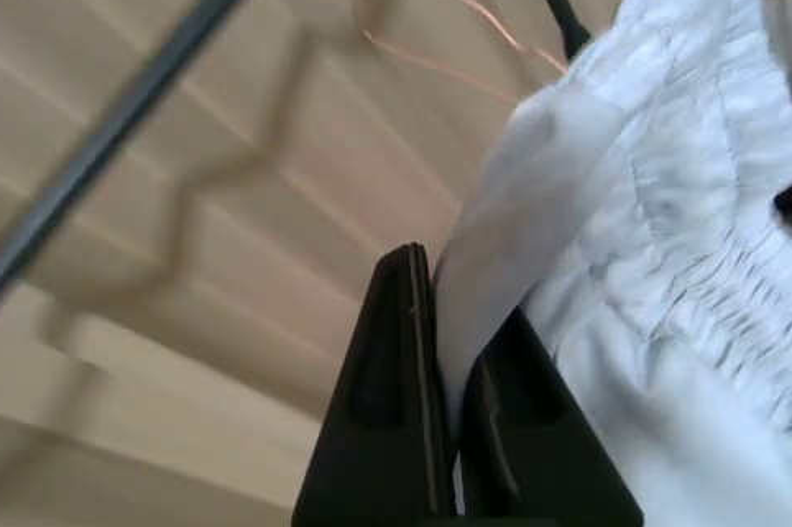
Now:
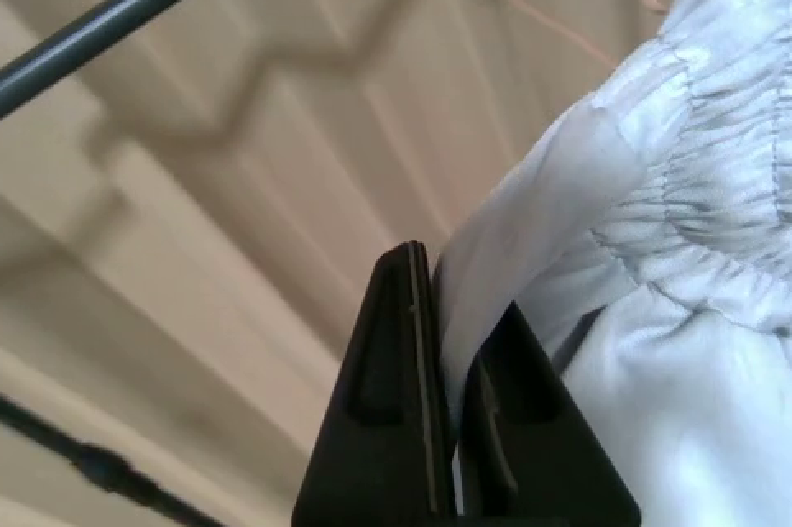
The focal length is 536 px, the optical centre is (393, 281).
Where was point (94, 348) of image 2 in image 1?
[111, 519]
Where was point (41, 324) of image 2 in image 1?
[51, 517]
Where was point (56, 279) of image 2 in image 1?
[52, 469]
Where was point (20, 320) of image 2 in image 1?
[29, 523]
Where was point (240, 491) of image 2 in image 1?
out of view
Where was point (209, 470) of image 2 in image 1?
out of view
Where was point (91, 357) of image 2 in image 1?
out of view
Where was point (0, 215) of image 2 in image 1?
out of view
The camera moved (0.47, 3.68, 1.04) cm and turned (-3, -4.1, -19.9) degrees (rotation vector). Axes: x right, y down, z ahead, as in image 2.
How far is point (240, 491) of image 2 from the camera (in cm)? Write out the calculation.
In image 1: out of view, so can't triangulate
Depth ≈ 71.0 cm
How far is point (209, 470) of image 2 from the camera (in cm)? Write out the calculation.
In image 1: out of view, so can't triangulate
Depth ≈ 66.8 cm
